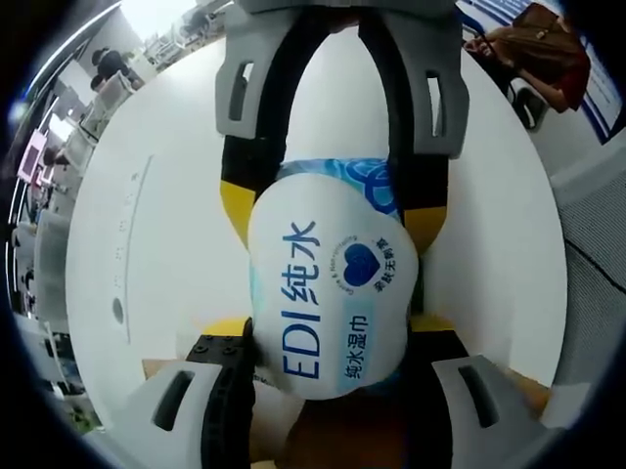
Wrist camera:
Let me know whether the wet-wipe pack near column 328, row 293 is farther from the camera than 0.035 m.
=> yes
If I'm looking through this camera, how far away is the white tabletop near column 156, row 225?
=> 0.191 m
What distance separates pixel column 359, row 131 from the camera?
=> 0.181 m
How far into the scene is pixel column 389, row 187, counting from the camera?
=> 0.093 m
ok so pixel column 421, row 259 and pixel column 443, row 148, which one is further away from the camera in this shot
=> pixel column 421, row 259
